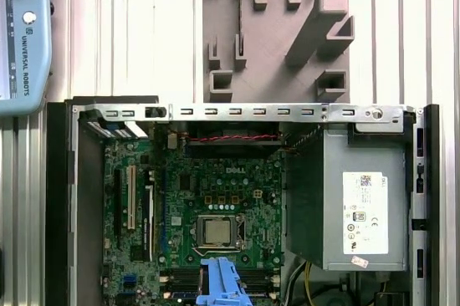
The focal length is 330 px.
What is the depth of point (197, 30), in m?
0.468
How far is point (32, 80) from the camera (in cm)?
43.2
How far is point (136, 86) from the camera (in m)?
0.469
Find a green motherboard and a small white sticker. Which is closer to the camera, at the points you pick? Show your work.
Green motherboard: pixel (212, 206), depth ≈ 44.6 cm
Small white sticker: pixel (350, 206), depth ≈ 31.2 cm
Compare the depths: 31.2 < 44.6
Answer: small white sticker
